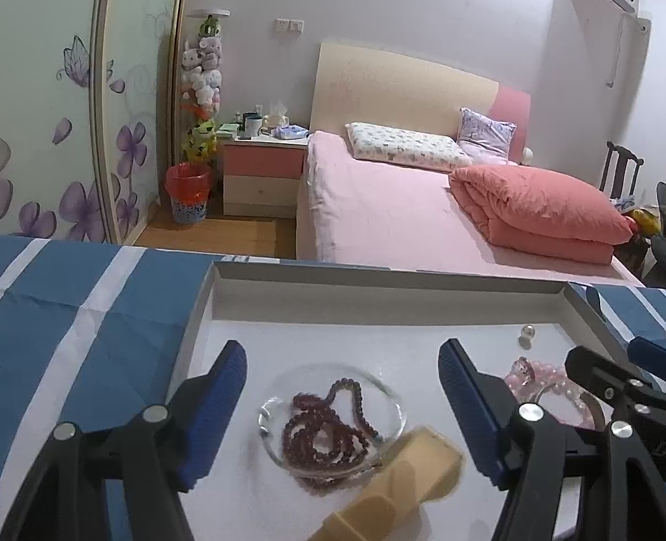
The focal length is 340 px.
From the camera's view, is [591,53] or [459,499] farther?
[591,53]

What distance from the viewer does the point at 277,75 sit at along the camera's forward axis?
5.746 feet

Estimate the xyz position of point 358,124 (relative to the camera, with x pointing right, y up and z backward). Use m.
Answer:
(0.145, 0.844, -1.835)

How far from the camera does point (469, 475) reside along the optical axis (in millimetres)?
153

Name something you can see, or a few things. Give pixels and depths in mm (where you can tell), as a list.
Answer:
- yellow strap [377,509]: 93 mm
- dark red bead string [328,426]

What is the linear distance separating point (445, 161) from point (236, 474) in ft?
5.689

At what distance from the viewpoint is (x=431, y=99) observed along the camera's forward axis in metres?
1.834

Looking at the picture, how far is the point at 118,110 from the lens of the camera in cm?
114.7

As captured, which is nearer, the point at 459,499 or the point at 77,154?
the point at 459,499

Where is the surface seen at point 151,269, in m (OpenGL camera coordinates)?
(-0.156, 0.000, -0.263)

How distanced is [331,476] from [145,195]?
6.145ft

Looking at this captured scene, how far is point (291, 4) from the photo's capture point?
1505 mm

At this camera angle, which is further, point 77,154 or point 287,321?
point 77,154

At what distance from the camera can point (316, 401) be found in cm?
18.1

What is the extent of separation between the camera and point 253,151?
5.520ft

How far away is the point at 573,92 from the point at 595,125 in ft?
1.310

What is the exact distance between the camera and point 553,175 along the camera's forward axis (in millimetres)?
1150

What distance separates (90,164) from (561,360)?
1515mm
